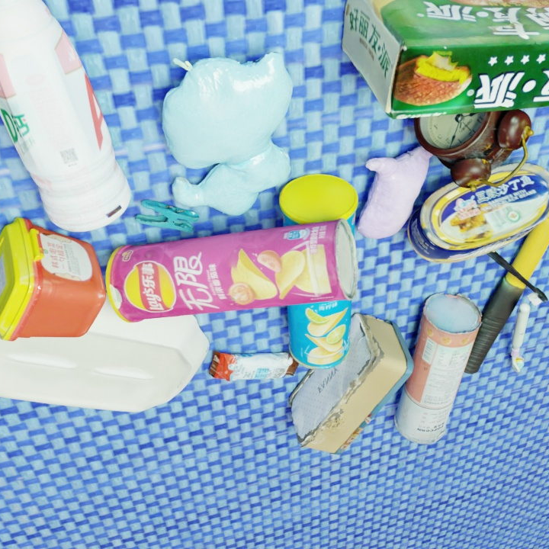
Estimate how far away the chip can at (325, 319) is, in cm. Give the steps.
Edges: (318, 173), (318, 368)
Physical size across the line of sight ≈ 19.6 cm
Apparent size = 368 − 173 = 195 px
Focal length ≈ 700 px
Depth = focal length × physical size / apparent size = 700 × 19.6 / 195 = 70.4 cm
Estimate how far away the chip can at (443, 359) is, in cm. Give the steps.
Edges: (460, 294), (411, 441)
Physical size across the line of sight ≈ 19.4 cm
Apparent size = √((460 − 411)² + (441 − 294)²) = 155 px
Depth = focal length × physical size / apparent size = 700 × 19.4 / 155 = 87.6 cm
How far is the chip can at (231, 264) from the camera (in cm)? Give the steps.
Edges: (104, 284), (357, 257)
Physical size across the line of sight ≈ 22.1 cm
Apparent size = √((357 − 104)² + (284 − 257)²) = 254 px
Depth = focal length × physical size / apparent size = 700 × 22.1 / 254 = 60.9 cm
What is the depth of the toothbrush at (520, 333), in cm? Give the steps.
Edges: (524, 301), (515, 372)
Physical size across the line of sight ≈ 9.0 cm
Apparent size = √((524 − 515)² + (372 − 301)²) = 72 px
Depth = focal length × physical size / apparent size = 700 × 9.0 / 72 = 87.5 cm
